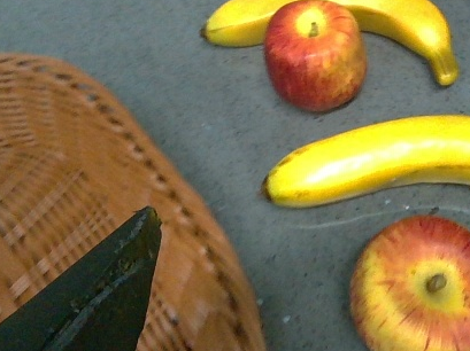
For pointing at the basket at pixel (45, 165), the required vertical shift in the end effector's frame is down.
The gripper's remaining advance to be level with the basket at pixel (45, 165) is 6.5 in.
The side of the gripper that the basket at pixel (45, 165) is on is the left.
